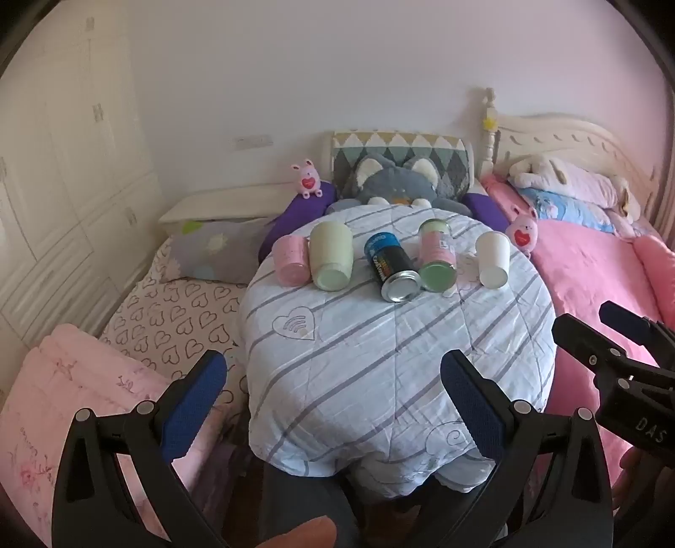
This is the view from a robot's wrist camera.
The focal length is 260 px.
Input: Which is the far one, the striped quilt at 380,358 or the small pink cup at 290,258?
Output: The small pink cup.
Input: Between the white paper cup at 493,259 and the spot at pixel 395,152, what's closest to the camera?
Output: The white paper cup at 493,259.
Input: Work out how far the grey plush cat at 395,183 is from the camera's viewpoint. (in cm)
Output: 101.6 centimetres.
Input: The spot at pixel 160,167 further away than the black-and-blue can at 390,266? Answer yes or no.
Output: Yes.
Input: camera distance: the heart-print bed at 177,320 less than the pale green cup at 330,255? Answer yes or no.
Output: No.
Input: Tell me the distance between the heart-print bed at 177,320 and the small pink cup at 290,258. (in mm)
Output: 849 millimetres.
